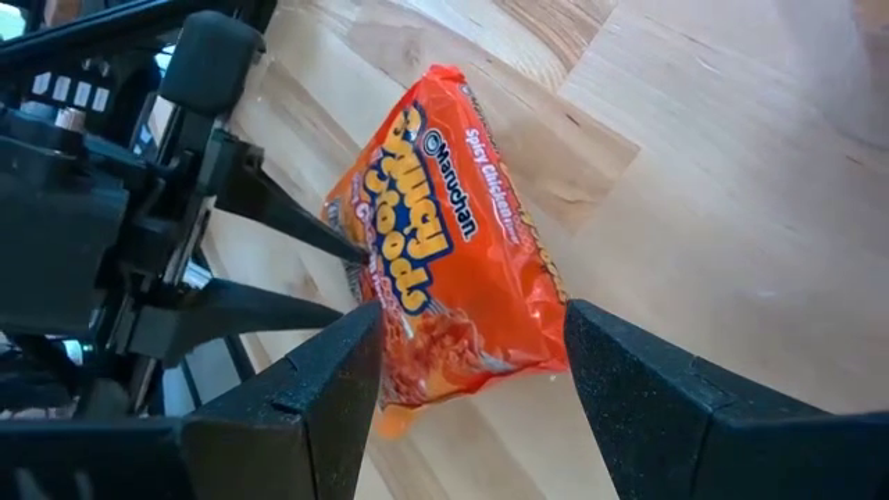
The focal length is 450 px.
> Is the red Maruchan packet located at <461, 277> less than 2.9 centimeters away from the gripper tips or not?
no
